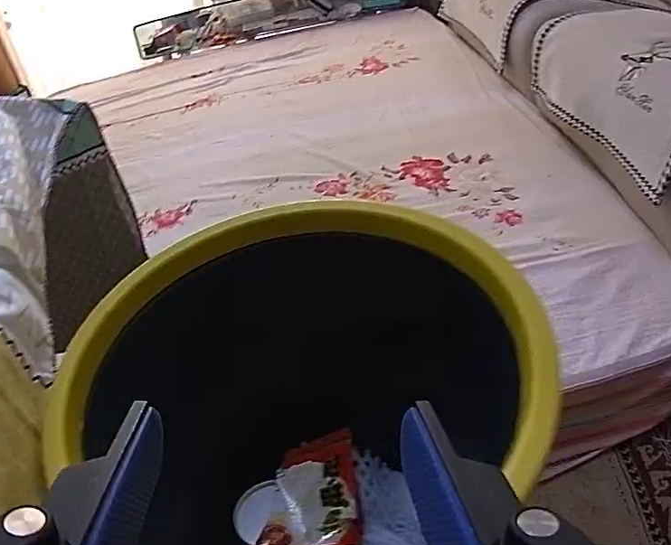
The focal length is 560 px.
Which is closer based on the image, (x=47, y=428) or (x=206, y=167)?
(x=47, y=428)

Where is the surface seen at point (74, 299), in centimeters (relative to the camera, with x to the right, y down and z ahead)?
(-29.2, 3.0, 57.6)

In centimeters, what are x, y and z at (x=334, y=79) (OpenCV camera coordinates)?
(0.4, -62.1, 172.1)

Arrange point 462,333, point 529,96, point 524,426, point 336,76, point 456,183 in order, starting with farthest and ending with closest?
point 336,76
point 529,96
point 456,183
point 462,333
point 524,426

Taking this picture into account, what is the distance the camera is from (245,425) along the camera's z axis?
1.201ft

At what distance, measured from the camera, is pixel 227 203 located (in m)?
1.235

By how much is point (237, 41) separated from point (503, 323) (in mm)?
2329

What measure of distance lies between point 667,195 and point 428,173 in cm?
54.5

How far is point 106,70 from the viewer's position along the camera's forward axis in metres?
2.577

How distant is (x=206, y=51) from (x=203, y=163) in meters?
1.092

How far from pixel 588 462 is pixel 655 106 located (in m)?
0.617

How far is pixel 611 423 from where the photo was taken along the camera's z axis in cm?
81.6

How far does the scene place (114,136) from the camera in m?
1.690

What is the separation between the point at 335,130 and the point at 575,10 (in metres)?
0.718

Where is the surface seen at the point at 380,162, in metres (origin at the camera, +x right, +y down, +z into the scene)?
(0.106, -0.256, 1.276)

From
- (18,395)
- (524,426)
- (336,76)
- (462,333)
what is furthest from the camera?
(336,76)

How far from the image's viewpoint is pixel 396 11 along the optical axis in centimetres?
223.2

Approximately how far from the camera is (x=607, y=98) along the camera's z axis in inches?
37.45

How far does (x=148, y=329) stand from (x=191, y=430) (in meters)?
0.077

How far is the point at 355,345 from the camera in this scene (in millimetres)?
346

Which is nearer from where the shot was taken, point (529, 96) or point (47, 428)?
point (47, 428)

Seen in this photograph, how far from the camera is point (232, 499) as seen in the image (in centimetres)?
36.4

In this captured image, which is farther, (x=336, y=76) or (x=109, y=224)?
(x=336, y=76)
